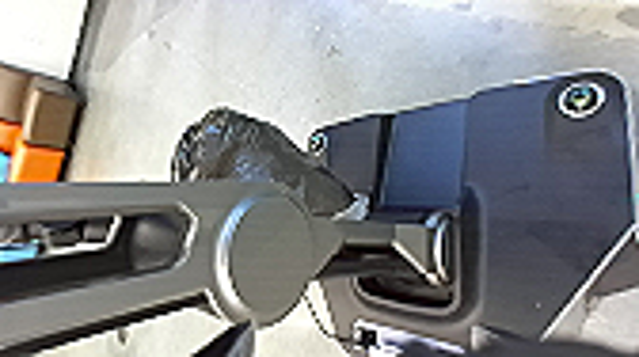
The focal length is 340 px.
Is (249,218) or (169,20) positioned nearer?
(249,218)

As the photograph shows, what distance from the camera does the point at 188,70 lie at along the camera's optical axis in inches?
71.83

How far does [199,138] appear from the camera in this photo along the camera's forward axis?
49.3cm

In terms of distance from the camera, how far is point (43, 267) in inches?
9.56

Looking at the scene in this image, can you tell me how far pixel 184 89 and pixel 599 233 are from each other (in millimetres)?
1838

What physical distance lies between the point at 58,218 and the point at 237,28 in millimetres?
1513

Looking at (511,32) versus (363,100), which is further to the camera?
(363,100)

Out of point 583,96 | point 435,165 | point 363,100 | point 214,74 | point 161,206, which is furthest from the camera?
point 214,74

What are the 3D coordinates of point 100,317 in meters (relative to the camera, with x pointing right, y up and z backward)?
(-0.143, -0.092, -0.225)

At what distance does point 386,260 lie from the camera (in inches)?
18.15

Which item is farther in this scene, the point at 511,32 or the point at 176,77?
the point at 176,77

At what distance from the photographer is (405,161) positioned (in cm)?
72.9

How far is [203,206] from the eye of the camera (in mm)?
268

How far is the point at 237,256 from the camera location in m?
0.270

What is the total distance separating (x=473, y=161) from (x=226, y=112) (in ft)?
1.381

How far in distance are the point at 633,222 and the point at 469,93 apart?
483 millimetres

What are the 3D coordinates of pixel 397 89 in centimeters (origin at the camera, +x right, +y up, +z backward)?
(22.3, 25.2, -96.4)

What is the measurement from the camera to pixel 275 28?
53.82 inches

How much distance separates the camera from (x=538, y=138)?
20.38 inches

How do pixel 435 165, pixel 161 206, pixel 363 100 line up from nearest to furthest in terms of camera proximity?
1. pixel 161 206
2. pixel 435 165
3. pixel 363 100

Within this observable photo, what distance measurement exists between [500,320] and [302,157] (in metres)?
0.388

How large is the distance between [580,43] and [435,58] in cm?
30.7

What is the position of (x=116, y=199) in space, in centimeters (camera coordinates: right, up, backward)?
(-14.5, -1.5, -24.5)
